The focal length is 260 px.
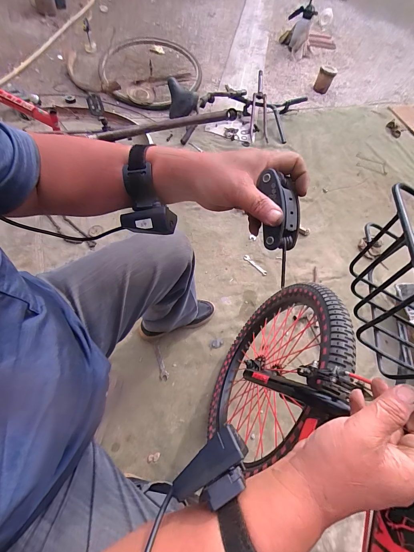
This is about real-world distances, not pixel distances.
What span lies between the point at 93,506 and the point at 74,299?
29.7 centimetres

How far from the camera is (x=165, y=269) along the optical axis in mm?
500

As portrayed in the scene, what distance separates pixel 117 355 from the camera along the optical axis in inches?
33.49

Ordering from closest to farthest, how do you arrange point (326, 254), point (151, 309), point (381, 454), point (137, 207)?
1. point (381, 454)
2. point (137, 207)
3. point (151, 309)
4. point (326, 254)

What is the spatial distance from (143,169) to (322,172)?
1380 millimetres

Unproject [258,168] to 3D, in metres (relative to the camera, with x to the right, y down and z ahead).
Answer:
(0.056, -0.117, 0.288)

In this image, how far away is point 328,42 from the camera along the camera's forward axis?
76.65 inches

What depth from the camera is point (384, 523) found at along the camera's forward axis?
1.039 ft

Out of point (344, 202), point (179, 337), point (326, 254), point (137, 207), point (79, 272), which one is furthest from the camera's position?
point (344, 202)

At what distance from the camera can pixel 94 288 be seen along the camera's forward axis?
1.516 ft

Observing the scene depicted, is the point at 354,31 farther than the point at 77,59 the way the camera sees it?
Yes

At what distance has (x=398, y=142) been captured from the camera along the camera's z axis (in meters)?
1.582

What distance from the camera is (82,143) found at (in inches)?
12.76

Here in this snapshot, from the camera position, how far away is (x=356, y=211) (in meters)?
1.310

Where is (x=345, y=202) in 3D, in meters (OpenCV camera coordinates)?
(0.707, -0.378, 1.344)

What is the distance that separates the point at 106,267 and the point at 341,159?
1.510 metres

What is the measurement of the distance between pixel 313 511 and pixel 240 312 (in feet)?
2.565

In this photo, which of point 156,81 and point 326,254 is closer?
point 326,254

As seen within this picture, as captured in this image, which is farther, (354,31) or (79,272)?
(354,31)

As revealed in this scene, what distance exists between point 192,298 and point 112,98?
142.2 cm

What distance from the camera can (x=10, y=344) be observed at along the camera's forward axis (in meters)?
0.258

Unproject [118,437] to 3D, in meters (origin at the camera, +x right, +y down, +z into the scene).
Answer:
(-0.251, 0.457, 0.743)

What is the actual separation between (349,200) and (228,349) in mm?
1009
